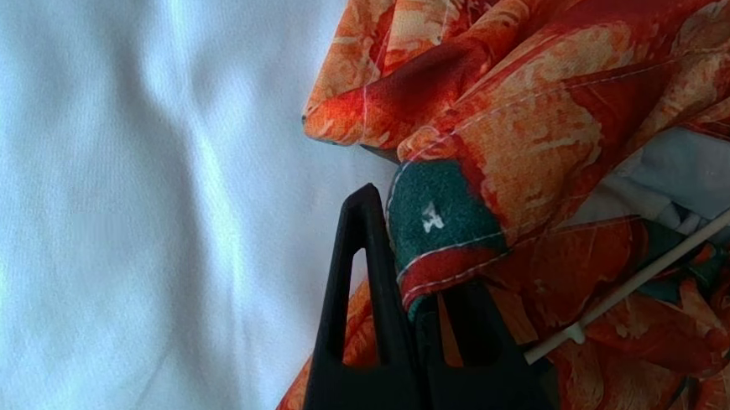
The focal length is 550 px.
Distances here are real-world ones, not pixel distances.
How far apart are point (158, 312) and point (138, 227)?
0.023 metres

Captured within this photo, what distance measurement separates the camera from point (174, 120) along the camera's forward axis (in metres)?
0.135

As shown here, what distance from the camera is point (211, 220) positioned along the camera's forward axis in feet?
0.461

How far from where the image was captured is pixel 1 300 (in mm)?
118

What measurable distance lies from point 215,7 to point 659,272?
0.158m

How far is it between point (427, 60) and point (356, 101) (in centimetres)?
1.9

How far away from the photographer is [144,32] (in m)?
0.131

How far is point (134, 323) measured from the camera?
5.23 inches

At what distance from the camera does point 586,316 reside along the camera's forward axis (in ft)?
0.532

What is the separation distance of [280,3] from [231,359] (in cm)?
9.8

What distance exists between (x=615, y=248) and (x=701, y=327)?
0.057 meters

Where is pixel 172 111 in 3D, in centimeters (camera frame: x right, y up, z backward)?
(-4.9, 2.3, -13.5)

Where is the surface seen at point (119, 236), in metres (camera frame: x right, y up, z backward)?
(-0.061, -0.008, -0.130)

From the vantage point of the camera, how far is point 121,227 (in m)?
0.130

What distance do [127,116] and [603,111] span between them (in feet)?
0.350

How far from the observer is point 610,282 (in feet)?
0.538

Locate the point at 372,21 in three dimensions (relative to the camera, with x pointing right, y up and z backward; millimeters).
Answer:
(2, 47, -141)

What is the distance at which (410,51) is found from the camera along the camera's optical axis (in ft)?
0.442
